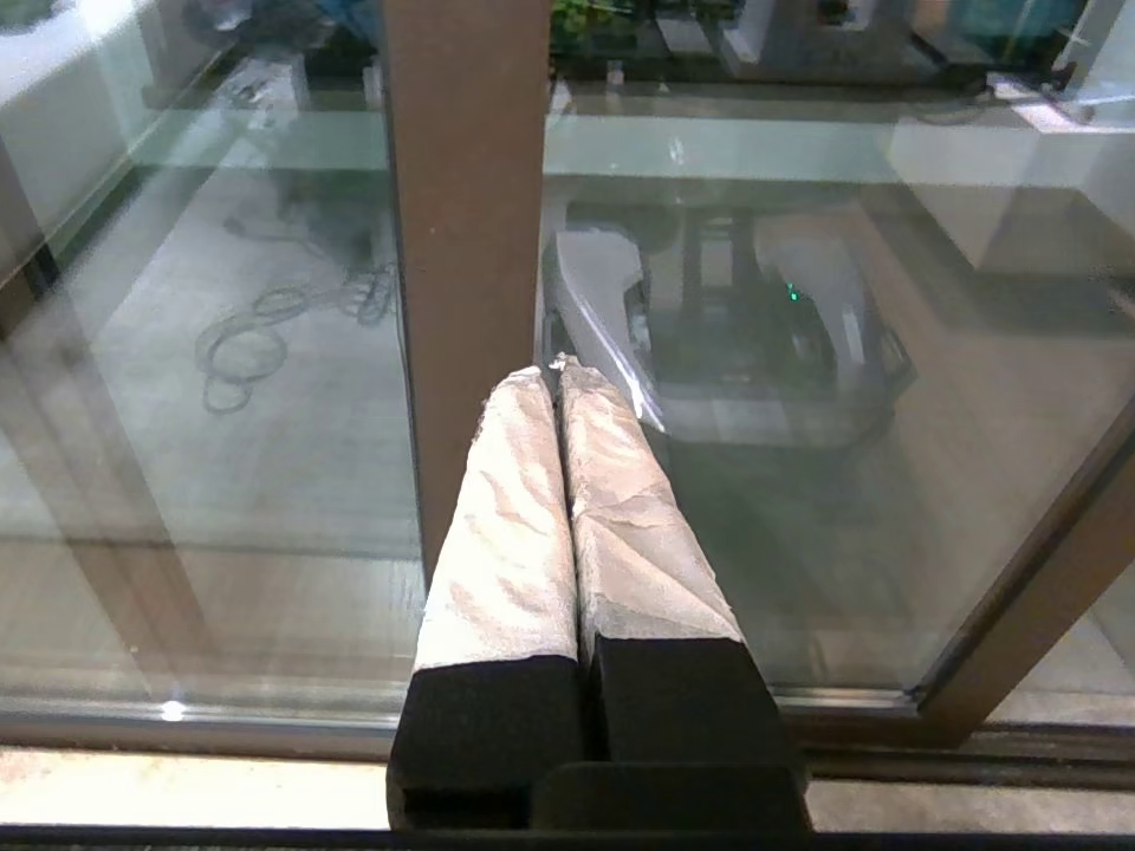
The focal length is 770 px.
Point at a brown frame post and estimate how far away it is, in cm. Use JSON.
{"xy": [466, 236], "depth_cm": 43.7}
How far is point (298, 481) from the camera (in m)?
0.683
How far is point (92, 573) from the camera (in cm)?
80.5
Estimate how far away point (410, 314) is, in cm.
47.8
